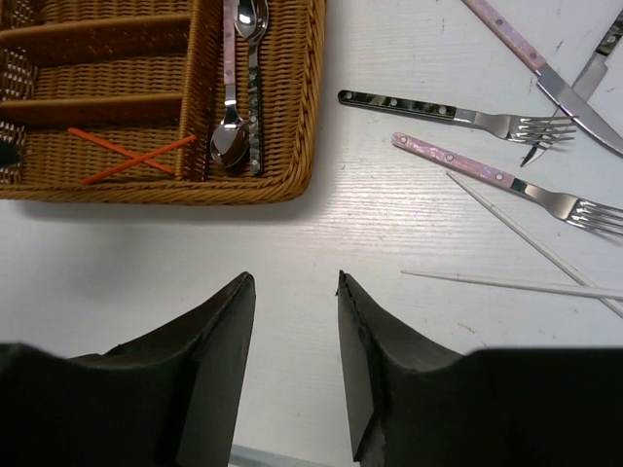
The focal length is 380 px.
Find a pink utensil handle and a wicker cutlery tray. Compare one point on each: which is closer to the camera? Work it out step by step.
Pink utensil handle: pixel (488, 174), depth ≈ 33.9 cm
Wicker cutlery tray: pixel (130, 70), depth ≈ 45.0 cm
Compare the depths: 33.9 < 45.0
Closer to the camera: pink utensil handle
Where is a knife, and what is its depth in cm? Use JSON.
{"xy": [552, 85], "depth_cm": 34.1}
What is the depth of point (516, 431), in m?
0.030
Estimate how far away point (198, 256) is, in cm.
40.6
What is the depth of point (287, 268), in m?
0.381
